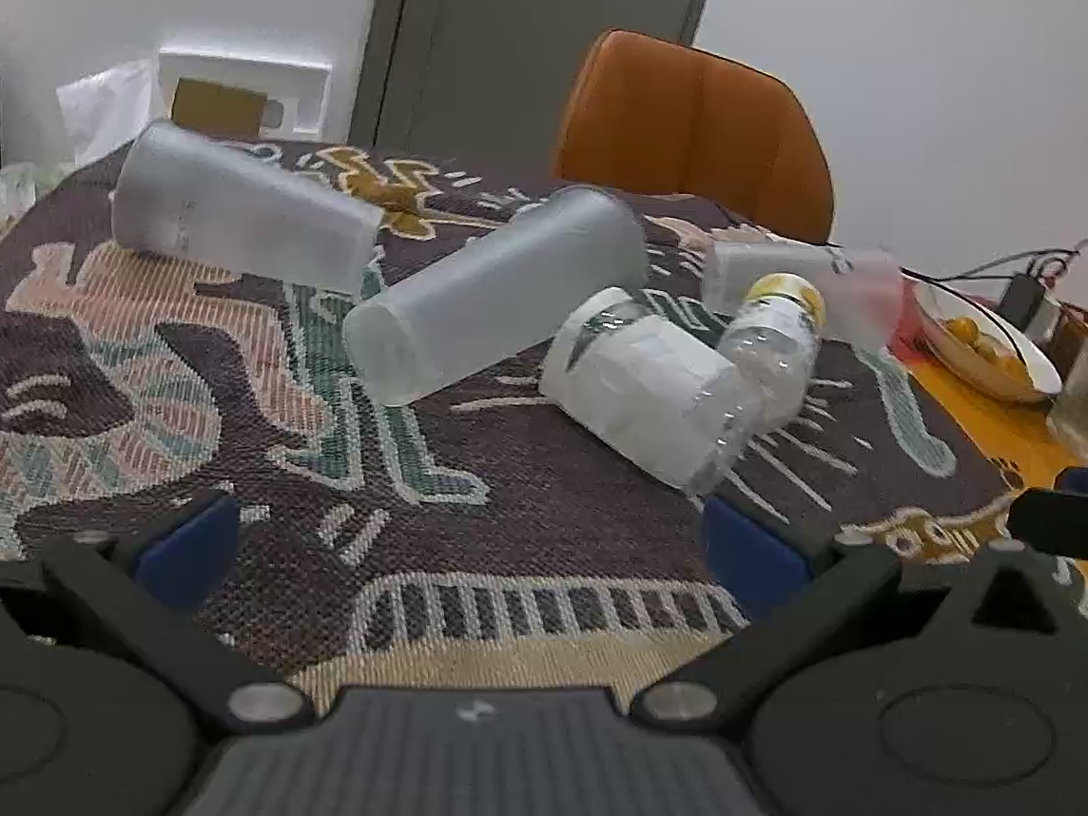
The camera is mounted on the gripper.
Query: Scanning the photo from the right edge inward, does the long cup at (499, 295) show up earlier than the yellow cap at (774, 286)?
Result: no
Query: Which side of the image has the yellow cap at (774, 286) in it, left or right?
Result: right
